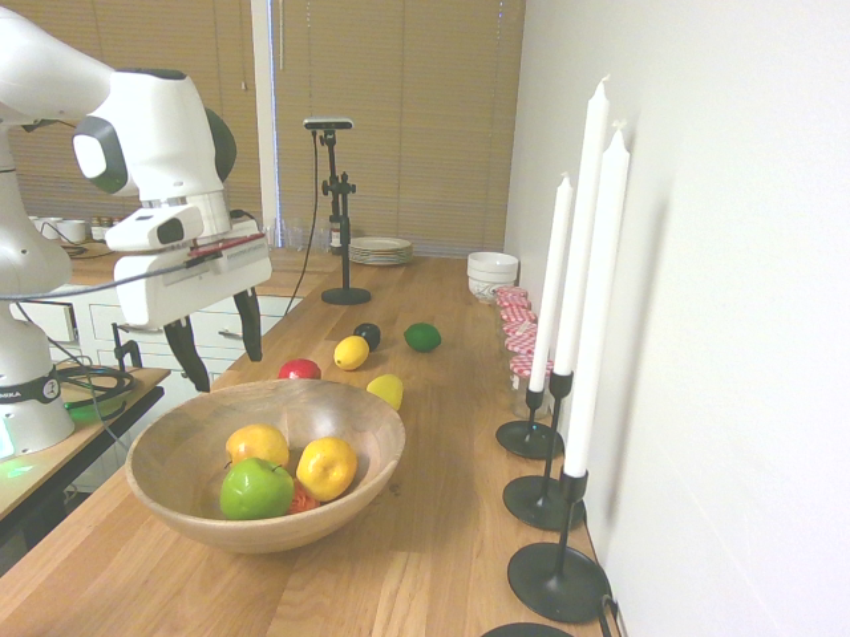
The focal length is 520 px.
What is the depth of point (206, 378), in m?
0.603
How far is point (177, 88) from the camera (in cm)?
52.2
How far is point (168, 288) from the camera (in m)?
0.544
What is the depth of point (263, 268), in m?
0.673
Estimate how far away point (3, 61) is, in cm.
63.4
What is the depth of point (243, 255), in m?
0.641
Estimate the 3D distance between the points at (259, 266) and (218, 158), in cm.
14.3
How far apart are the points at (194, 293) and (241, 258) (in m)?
0.083
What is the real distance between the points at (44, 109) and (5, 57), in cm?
6.5
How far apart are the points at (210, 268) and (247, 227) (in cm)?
8.0
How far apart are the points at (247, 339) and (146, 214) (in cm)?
19.7
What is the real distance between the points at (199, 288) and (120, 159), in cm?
15.4
